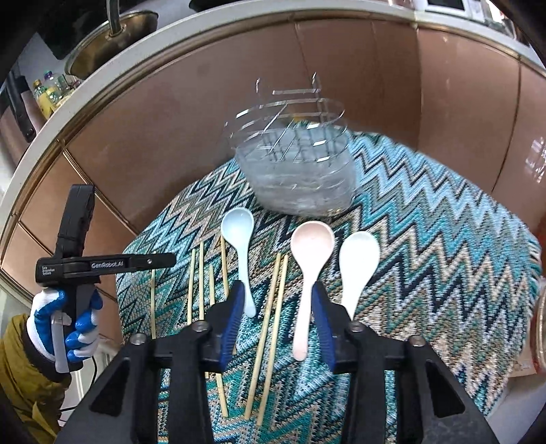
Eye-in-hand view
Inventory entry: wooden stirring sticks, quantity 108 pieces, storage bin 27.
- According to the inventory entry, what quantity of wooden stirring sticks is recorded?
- 108 pieces
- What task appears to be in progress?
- Utensils and sticks appear to be being handled or sorted on a table with grippers.
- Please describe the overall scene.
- A table covered with a zigzag-patterned cloth holds several spoons, a number of thin sticks and a clear container with a wire rack. Black gripper fingers reach in from the bottom edge, and a hand in a blue and white glove holds another black device at the left. Brown cabinets and a counter with a pan and bottles are in the background.
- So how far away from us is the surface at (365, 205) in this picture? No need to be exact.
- Close to 27 cm.
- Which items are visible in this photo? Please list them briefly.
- Spoons, thin sticks, a clear container with a wire rack, a patterned cloth, a pan, bottles, cabinets, a gloved hand and black grippers.
